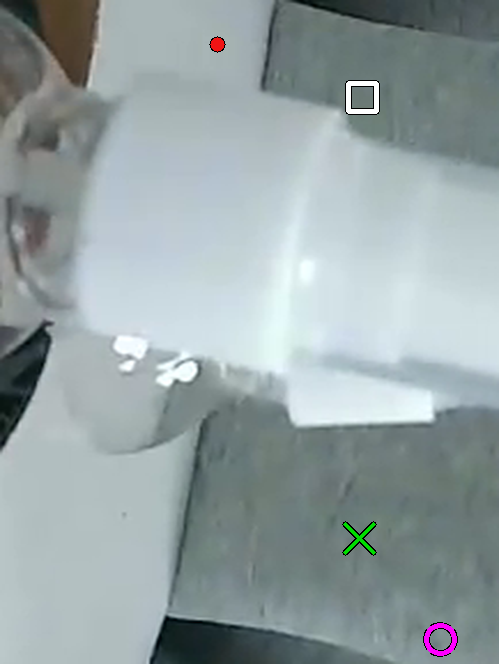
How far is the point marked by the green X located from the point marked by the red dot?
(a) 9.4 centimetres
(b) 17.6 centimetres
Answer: b
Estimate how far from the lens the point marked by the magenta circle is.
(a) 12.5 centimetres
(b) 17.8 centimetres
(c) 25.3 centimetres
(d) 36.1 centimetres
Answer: d
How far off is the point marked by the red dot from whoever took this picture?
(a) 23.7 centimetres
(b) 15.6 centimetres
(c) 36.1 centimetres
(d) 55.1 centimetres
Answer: c
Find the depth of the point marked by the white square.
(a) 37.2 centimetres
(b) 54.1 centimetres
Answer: a
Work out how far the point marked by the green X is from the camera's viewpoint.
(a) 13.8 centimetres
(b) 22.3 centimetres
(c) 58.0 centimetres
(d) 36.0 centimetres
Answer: d
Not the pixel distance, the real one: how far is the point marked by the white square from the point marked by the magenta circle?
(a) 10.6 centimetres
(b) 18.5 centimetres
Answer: b
